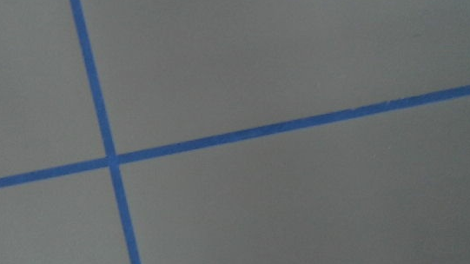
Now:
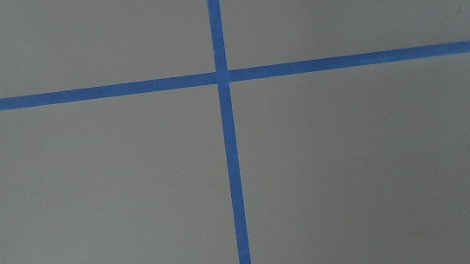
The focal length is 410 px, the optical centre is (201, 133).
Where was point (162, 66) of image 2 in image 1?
[60, 154]
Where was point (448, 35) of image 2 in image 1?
[309, 109]
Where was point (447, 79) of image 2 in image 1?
[312, 148]
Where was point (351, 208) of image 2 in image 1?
out of view
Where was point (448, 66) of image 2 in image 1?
[312, 136]
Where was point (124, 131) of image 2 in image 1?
[32, 212]
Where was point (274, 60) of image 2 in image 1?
[157, 142]
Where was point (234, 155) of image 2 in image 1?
[129, 227]
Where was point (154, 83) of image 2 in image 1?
[54, 170]
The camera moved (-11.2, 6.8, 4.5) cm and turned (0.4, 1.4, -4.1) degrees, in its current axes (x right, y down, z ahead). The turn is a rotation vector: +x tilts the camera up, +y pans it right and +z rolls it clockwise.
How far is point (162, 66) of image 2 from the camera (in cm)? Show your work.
In image 1: (60, 154)
Lens distortion: small
Corrected for the turn = (60, 154) rotated by (-0.4, -1.4, 4.1) degrees = (47, 146)
Disparity in x = 47 - 162 = -115 px
Pixels from centre = 47 - 201 = -154 px
Depth = (focal length · move right - pixels from centre · move ahead) / disparity = (410 · (-11.2) - (-154) · 4.5) / (-115) = (-4592 - (-693)) / (-115) = -3899 / (-115) = 33.9 cm
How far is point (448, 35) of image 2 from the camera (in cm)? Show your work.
In image 1: (309, 109)
Lens distortion: small
Corrected for the turn = (309, 109) rotated by (-0.4, -1.4, 4.1) degrees = (300, 119)
Disparity in x = 300 - 448 = -148 px
Pixels from centre = 300 - 201 = 99 px
Depth = (focal length · move right - pixels from centre · move ahead) / disparity = (410 · (-11.2) - 99 · 4.5) / (-148) = (-4592 - 445.5) / (-148) = -5037.5 / (-148) = 34.0 cm
